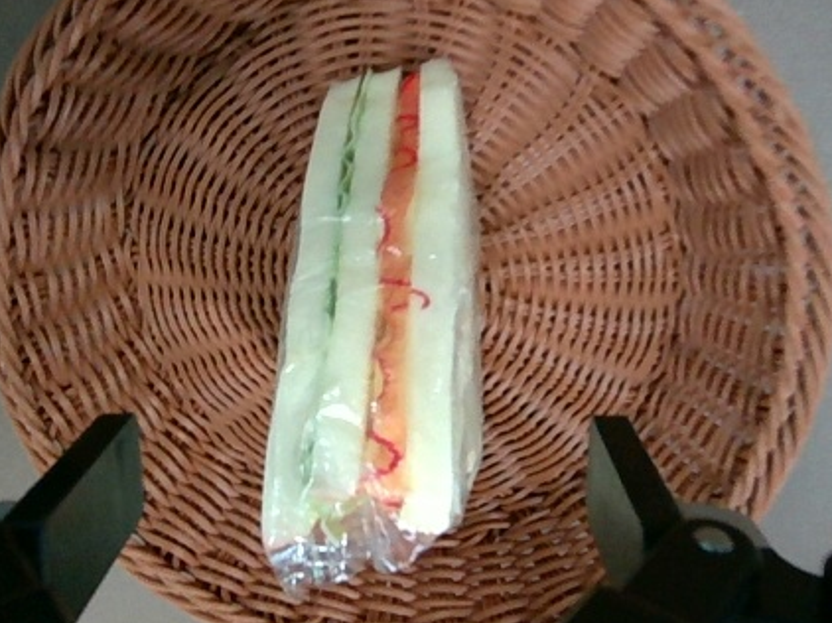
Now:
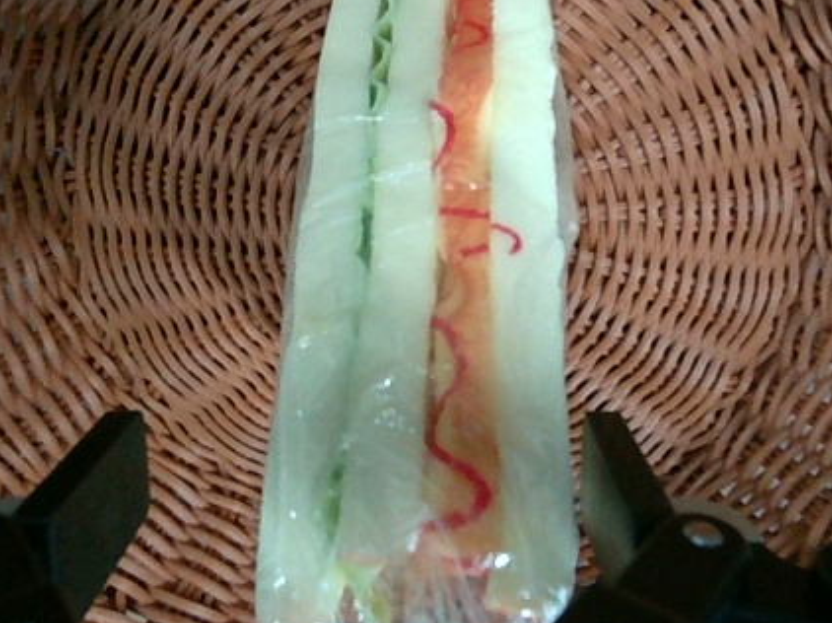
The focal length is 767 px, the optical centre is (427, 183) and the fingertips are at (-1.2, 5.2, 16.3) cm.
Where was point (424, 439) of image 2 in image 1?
[362, 425]
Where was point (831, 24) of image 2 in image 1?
[676, 131]
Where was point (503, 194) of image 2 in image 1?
[420, 269]
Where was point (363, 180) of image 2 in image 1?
[331, 261]
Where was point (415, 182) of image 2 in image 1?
[363, 262]
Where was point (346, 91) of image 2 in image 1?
[322, 199]
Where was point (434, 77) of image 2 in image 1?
[378, 190]
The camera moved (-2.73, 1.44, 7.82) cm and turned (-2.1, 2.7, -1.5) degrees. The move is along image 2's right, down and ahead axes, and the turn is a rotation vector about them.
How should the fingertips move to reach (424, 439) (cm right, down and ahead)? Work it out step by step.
Match in image 1: (362, 425)
Lens distortion: small
With the camera's turn undone = (362, 425) rotated by (2.1, -2.7, 1.5) degrees = (320, 393)
Disparity in x = 320 - 424 = -104 px
Pixels from centre = 320 - 427 = -107 px
Depth = (focal length * move right - pixels from centre * move ahead) / disparity = (767 * (-2.73) - (-107) * 7.82) / (-104) = (-2093.91 - (-836.74)) / (-104) = -1257.17 / (-104) = 12.1 cm
Right of the camera = (x - centre x) * depth / focal length = (424 - 427) * 12.1 / 767 = 0.0 cm
Down from the camera = (y - centre y) * depth / focal length = (439 - 183) * 12.1 / 767 = 4.0 cm
Offset = (right, down, depth) - fingertips = (0.0, 4.0, 12.1) - (-1.2, 5.2, 16.3) = (1.2, -1.2, -4.2) cm
Between the fingers? no
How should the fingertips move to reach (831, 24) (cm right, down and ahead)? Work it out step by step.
Match in image 1: (676, 131)
Lens distortion: small
With the camera's turn undone = (676, 131) rotated by (2.1, -2.7, 1.5) degrees = (639, 110)
Disparity in x = 639 - 831 = -192 px
Pixels from centre = 639 - 427 = 212 px
Depth = (focal length * move right - pixels from centre * move ahead) / disparity = (767 * (-2.73) - 212 * 7.82) / (-192) = (-2093.91 - 1657.84) / (-192) = -3751.75 / (-192) = 19.5 cm
Right of the camera = (x - centre x) * depth / focal length = (831 - 427) * 19.5 / 767 = 10.3 cm
Down from the camera = (y - centre y) * depth / focal length = (24 - 183) * 19.5 / 767 = -4.0 cm
Offset = (right, down, depth) - fingertips = (10.3, -4.0, 19.5) - (-1.2, 5.2, 16.3) = (11.5, -9.2, 3.2) cm
Between the fingers? no
